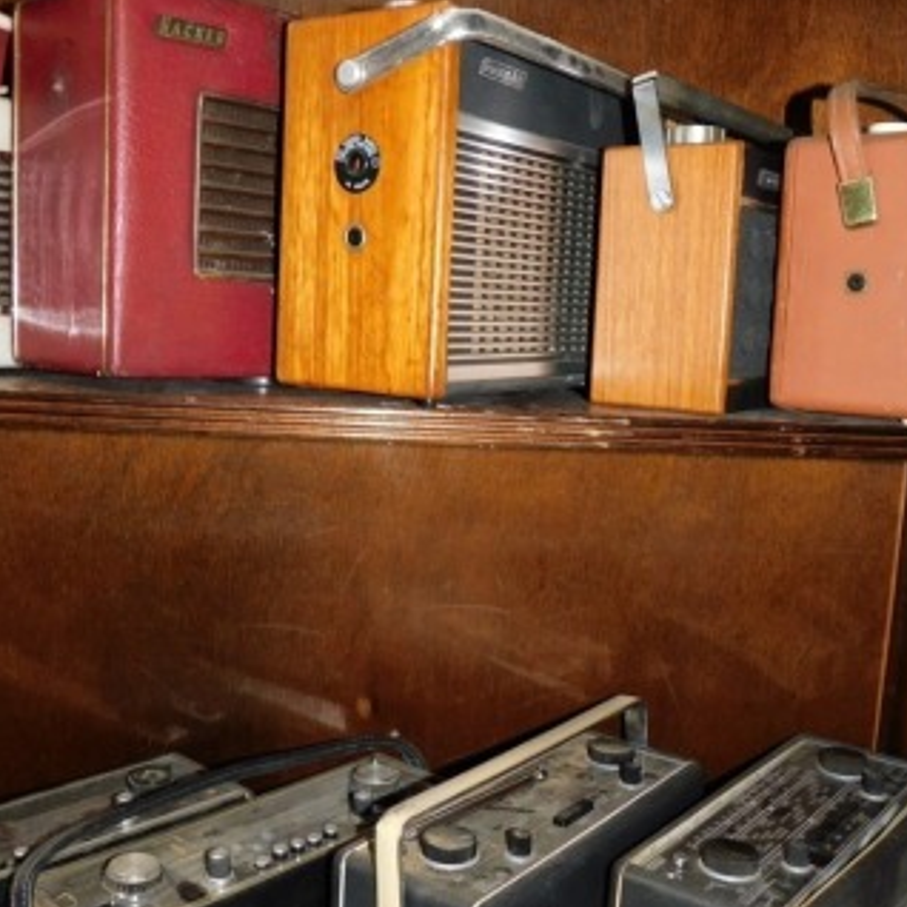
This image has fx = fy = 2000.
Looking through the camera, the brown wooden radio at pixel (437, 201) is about 88.7 cm away.
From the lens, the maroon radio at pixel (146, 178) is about 91.3 cm away.
